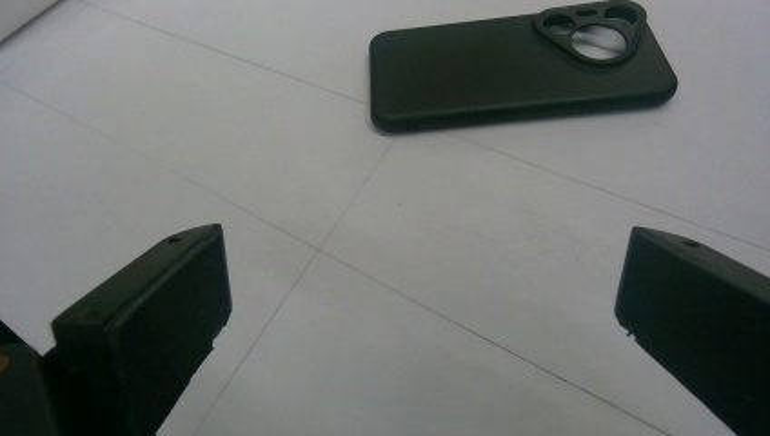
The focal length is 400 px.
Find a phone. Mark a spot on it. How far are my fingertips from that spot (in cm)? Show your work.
Where the fingertips would meet: at (415, 240), depth ≈ 11.2 cm
Phone: at (522, 69), depth ≈ 22.3 cm
Forward = object depth - fingertip depth = 22.3 - 11.2 = 11.1 cm
Right of the fingertips ≈ 6.9 cm
Down from the fingertips ≈ -9.0 cm
Distance = √(forward² + right² + down²) = √(11.1² + 6.9² + (-9.0)²) = 15.9 cm
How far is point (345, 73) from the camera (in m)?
0.25
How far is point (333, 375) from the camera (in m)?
0.17
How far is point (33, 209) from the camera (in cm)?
23.3
